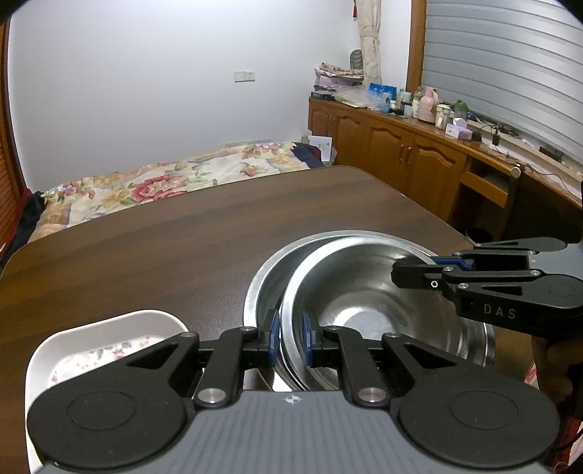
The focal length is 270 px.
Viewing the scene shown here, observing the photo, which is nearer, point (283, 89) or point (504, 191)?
point (504, 191)

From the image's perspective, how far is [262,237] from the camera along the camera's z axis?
31.7 centimetres

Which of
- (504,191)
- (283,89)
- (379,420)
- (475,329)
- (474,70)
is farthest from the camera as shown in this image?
(283,89)

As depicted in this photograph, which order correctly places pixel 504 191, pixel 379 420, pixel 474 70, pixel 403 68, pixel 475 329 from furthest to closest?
pixel 403 68 > pixel 474 70 > pixel 504 191 > pixel 475 329 > pixel 379 420

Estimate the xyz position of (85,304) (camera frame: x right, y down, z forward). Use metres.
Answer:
(-0.216, 0.054, 0.215)

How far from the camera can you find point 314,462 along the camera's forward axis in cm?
3.9

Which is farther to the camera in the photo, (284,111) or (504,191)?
(284,111)

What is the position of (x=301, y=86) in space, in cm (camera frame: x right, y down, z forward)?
(6.2, -142.7, 202.3)

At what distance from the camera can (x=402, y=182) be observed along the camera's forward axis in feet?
4.893

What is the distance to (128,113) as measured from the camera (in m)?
1.525

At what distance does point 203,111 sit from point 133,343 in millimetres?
2079

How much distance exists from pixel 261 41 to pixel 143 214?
6.781 ft

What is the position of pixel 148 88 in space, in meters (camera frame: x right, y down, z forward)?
(-1.067, -1.194, 1.493)

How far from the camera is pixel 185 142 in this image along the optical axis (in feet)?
6.157

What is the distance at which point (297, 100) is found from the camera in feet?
6.835

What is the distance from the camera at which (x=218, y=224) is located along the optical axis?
0.338m

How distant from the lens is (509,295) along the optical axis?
0.350 feet

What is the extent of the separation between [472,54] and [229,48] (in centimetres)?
173.5

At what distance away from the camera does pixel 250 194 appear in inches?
15.81

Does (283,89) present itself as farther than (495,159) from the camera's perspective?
Yes

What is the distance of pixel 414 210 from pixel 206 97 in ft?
6.426

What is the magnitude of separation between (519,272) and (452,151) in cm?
130.0

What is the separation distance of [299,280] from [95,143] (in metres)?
2.170
